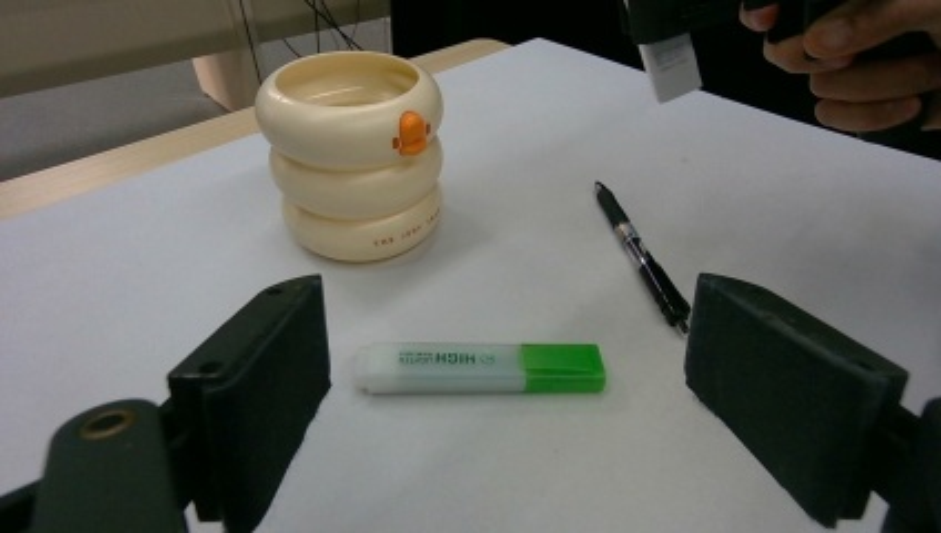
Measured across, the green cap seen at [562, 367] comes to 23 mm.
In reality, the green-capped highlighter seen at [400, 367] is 22 mm wide.
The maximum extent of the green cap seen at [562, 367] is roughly 39 mm.
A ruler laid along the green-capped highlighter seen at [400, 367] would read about 118 mm.
